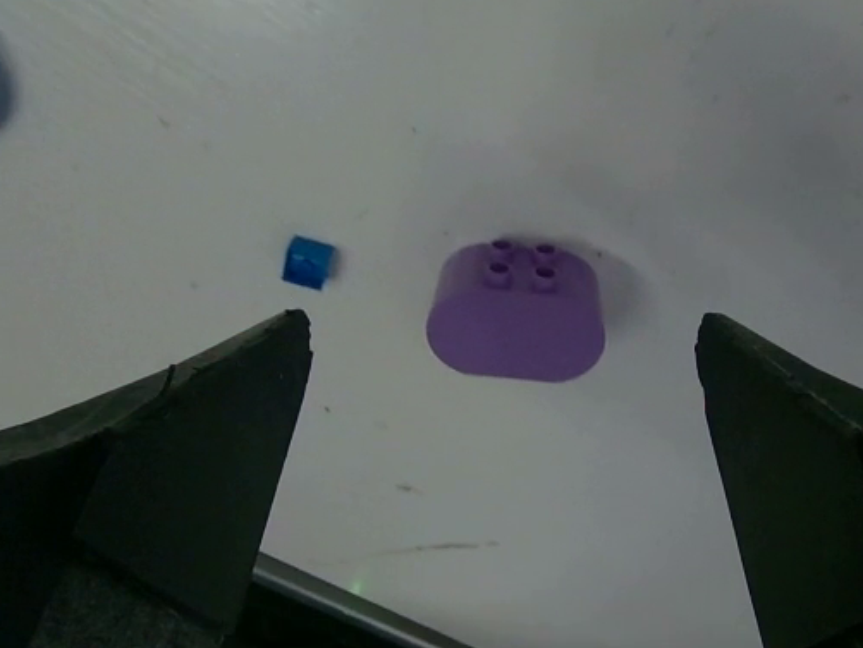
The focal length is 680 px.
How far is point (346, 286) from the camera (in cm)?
26.8
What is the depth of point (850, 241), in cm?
25.1
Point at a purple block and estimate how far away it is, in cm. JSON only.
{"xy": [516, 313], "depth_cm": 23.3}
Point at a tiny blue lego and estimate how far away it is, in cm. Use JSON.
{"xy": [306, 270], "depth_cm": 25.6}
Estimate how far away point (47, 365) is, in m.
0.294
